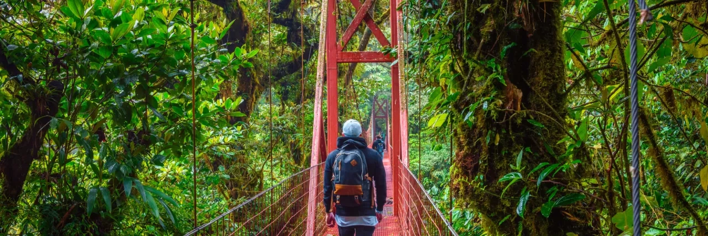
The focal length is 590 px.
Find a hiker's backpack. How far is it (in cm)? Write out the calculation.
Location: (352, 178)
Edges: (346, 144), (356, 205)
Size in the image = sqrt((356 - 346)^2 + (205 - 144)^2) = 62 px
True size: about 52.7 cm
Depth = focal length * true size / size in the image = 590 * 52.7 / 62 = 501.5 cm
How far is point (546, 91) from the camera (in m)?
3.218
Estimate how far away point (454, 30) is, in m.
3.593
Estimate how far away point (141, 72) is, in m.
3.658
